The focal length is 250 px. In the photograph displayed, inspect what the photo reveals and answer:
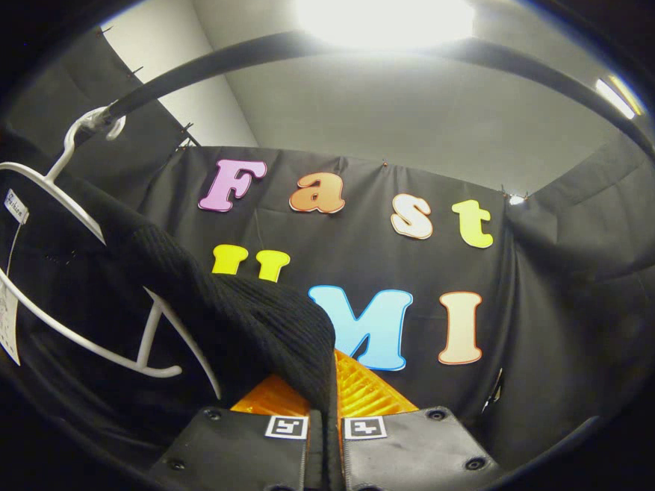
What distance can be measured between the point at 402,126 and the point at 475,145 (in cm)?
76.5

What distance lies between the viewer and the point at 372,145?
2.36 meters

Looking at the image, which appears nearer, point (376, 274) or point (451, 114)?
point (376, 274)

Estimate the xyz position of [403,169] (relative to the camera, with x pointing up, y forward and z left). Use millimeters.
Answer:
(397, 1017, -352)

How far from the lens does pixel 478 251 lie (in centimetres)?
77.0

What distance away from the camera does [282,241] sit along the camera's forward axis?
2.841ft

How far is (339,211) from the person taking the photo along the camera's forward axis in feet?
3.00

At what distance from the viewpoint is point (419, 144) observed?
2127mm

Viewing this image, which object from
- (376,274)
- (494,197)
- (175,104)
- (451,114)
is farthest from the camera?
(451,114)

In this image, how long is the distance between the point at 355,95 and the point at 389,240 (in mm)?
1849

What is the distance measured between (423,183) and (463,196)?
0.19m

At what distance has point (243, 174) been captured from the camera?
1013 mm

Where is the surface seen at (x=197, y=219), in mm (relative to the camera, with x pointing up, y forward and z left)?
(128, 927, 564)

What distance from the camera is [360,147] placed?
243.5cm

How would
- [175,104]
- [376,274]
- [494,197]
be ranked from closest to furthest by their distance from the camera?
[376,274], [494,197], [175,104]

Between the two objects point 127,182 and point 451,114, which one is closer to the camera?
point 127,182

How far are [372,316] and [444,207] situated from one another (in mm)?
583

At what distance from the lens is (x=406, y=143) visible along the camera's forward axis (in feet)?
7.14

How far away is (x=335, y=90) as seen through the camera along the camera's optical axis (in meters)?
1.81

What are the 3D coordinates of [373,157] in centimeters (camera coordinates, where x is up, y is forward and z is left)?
(113.3, 250.2, -52.5)

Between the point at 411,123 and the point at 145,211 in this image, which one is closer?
the point at 145,211

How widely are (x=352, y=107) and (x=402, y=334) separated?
2254 millimetres

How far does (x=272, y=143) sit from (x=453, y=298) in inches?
112.71
